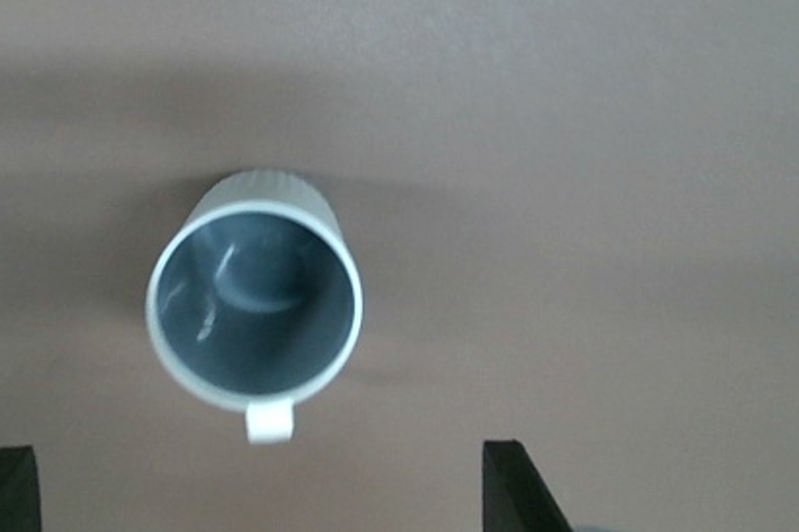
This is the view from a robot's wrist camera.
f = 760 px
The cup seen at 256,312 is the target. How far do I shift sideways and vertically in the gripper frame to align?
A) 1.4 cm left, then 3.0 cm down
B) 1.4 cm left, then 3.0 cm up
A

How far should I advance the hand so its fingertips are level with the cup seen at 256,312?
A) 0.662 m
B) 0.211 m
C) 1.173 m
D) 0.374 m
B

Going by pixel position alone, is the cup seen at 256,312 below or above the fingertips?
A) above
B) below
A

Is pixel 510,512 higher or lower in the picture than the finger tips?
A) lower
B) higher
A

